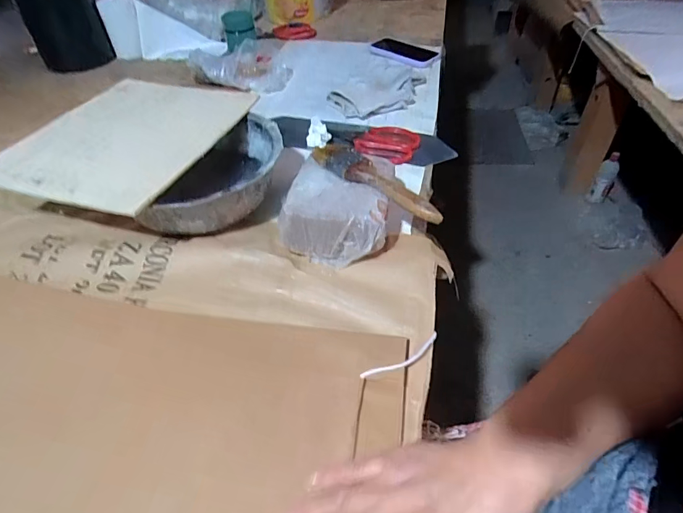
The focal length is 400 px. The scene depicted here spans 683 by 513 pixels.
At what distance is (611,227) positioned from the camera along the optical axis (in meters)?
1.421

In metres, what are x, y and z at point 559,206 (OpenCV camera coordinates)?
(0.839, -0.191, 1.551)

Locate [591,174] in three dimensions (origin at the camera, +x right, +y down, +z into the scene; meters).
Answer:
(0.910, -0.297, 1.463)

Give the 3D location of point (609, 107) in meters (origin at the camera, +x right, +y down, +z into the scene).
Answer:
(0.870, -0.484, 1.305)

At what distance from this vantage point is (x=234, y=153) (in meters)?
0.581

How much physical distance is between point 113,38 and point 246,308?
89.8 cm

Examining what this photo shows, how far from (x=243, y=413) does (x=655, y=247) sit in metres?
1.533

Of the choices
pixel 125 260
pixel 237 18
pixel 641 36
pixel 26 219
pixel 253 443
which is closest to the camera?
pixel 253 443

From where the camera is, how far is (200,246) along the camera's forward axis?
474 millimetres

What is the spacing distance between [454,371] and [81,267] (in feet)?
3.065

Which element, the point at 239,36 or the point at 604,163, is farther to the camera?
the point at 604,163

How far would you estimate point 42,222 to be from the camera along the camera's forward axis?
1.688 feet

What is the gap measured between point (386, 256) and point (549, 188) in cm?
146.0

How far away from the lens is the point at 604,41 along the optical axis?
1301mm

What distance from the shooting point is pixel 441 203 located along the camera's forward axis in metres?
1.702

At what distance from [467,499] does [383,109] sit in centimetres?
61.6

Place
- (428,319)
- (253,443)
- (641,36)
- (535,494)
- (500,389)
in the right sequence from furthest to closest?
(641,36)
(500,389)
(428,319)
(253,443)
(535,494)

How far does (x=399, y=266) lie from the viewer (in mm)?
442

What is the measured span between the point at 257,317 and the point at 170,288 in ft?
0.356

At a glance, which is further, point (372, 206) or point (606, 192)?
point (606, 192)

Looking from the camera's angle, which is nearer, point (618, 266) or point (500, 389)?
point (500, 389)

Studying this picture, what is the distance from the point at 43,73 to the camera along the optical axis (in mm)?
894

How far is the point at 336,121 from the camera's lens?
2.314 feet
